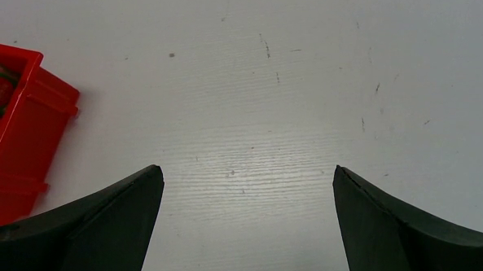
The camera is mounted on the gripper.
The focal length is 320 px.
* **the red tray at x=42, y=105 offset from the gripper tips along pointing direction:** 14 centimeters
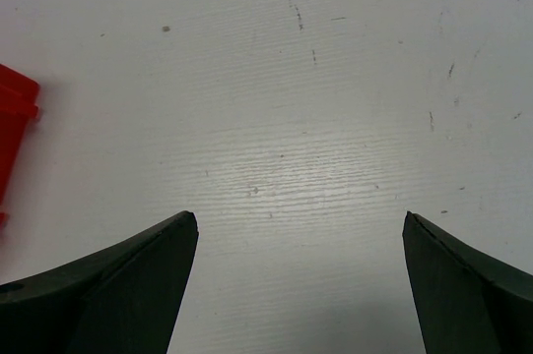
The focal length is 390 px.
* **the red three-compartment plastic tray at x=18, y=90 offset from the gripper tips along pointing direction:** 16 centimeters
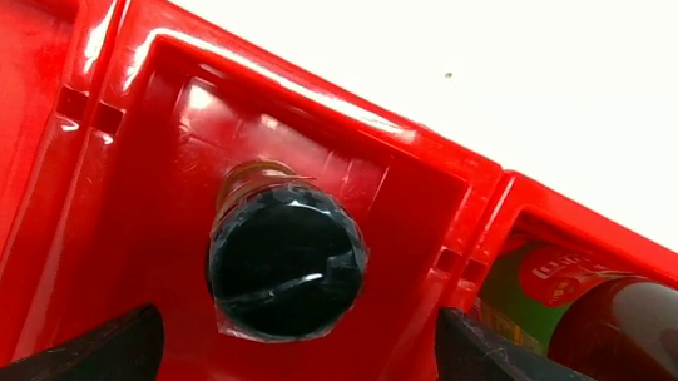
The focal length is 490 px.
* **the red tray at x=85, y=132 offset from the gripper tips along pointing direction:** 3 centimeters
